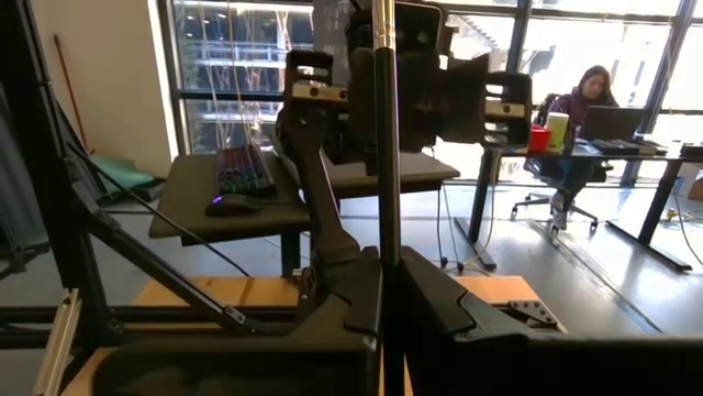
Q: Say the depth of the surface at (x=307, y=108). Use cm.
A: 25.7
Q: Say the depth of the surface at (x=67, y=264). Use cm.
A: 47.8
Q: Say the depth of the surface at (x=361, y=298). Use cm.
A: 7.0
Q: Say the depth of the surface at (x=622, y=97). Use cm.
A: 349.6
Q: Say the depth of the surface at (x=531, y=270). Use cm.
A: 236.3
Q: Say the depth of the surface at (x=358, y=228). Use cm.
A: 278.6
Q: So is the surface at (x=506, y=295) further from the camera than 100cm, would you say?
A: No
